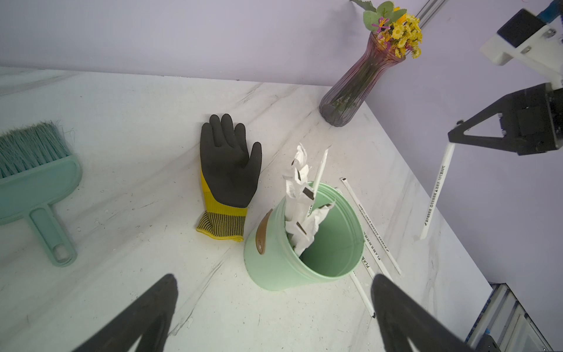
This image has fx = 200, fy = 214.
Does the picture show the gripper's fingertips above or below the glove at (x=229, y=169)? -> below
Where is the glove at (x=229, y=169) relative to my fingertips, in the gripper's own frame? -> left 8.7 cm / down 7.1 cm / forward 26.7 cm
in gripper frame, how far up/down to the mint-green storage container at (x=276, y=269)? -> down 11.0 cm
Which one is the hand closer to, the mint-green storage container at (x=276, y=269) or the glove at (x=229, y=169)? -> mint-green storage container
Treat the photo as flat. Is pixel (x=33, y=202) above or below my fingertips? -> above
